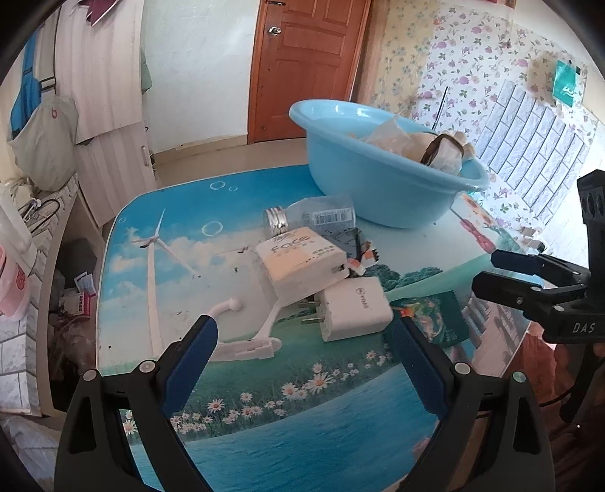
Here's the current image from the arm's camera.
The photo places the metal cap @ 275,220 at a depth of nineteen centimetres.
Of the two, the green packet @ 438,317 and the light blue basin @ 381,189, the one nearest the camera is the green packet.
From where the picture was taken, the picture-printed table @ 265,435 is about eleven centimetres away.
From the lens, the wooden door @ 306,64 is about one hundred twenty-seven centimetres away.
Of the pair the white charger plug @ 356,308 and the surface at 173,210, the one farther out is the surface at 173,210.
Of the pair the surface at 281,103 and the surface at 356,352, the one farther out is the surface at 281,103.
